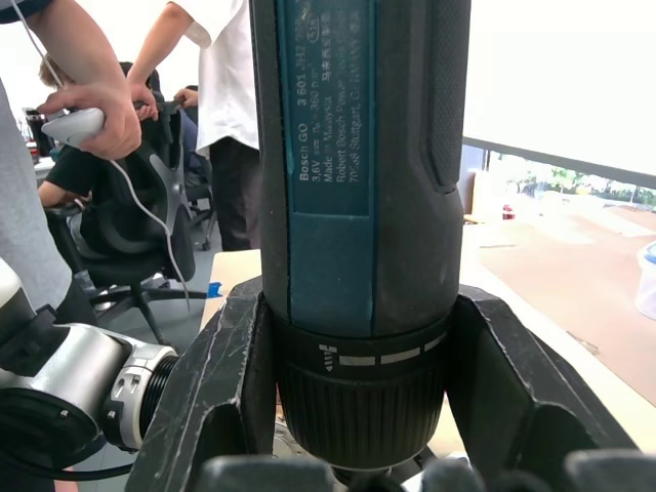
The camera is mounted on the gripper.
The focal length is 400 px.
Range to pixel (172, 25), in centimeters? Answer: 103.1 centimeters
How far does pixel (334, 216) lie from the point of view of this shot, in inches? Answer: 2.5 inches
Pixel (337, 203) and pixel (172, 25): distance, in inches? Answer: 46.7 inches
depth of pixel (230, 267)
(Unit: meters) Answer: 0.614 meters
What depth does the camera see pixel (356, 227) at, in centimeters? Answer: 6.4 centimeters
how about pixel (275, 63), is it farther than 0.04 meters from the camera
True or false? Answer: true
